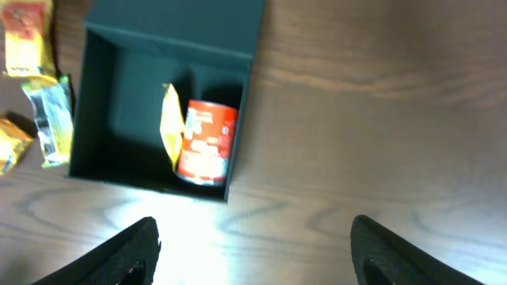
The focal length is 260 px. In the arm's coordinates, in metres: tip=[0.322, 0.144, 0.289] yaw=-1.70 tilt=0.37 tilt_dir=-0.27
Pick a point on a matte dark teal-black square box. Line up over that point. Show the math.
Matte dark teal-black square box: at (180, 43)
Where the gripper would land: (241, 152)
Offset right in the image ≈ -0.072 m
Offset up in the image ≈ 0.136 m
Image right, in the arm's axes = (cos(yaw), sin(yaw)) = (cos(-1.70), sin(-1.70)) = (-0.129, -0.992)
Image up, in the arm's axes = (-sin(yaw), cos(yaw)) = (0.992, -0.129)
Move = offset right × image right + offset up × image up = -0.072 × (-0.129, -0.992) + 0.136 × (0.992, -0.129) = (0.144, 0.054) m
Goal = tip + move = (0.322, 0.144) + (0.144, 0.054) = (0.466, 0.198) m
Distance to move = √(0.144² + 0.054²) = 0.154 m
Lined up before the move (within 0.02 m)? 0.154 ≥ 0.02, so no
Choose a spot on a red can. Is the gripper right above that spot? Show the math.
Red can: at (211, 118)
Where the gripper would land: (241, 152)
Offset right in the image ≈ -0.037 m
Offset up in the image ≈ 0.050 m
Image right, in the arm's axes = (cos(yaw), sin(yaw)) = (cos(-1.70), sin(-1.70)) = (-0.129, -0.992)
Image up, in the arm's axes = (-sin(yaw), cos(yaw)) = (0.992, -0.129)
Move = offset right × image right + offset up × image up = -0.037 × (-0.129, -0.992) + 0.050 × (0.992, -0.129) = (0.054, 0.030) m
Goal = tip + move = (0.322, 0.144) + (0.054, 0.030) = (0.376, 0.174) m
Distance to move = √(0.054² + 0.030²) = 0.062 m
Lined up (within 0.02 m)? 0.062 ≥ 0.02, so no
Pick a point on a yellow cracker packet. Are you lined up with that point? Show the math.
Yellow cracker packet: at (14, 138)
Where the gripper would land: (241, 152)
Offset right in the image ≈ -0.314 m
Offset up in the image ≈ 0.020 m
Image right, in the arm's axes = (cos(yaw), sin(yaw)) = (cos(-1.70), sin(-1.70)) = (-0.129, -0.992)
Image up, in the arm's axes = (-sin(yaw), cos(yaw)) = (0.992, -0.129)
Move = offset right × image right + offset up × image up = -0.314 × (-0.129, -0.992) + 0.020 × (0.992, -0.129) = (0.060, 0.309) m
Goal = tip + move = (0.322, 0.144) + (0.060, 0.309) = (0.382, 0.453) m
Distance to move = √(0.060² + 0.309²) = 0.315 m
Lined up (within 0.02 m)? 0.315 ≥ 0.02, so no
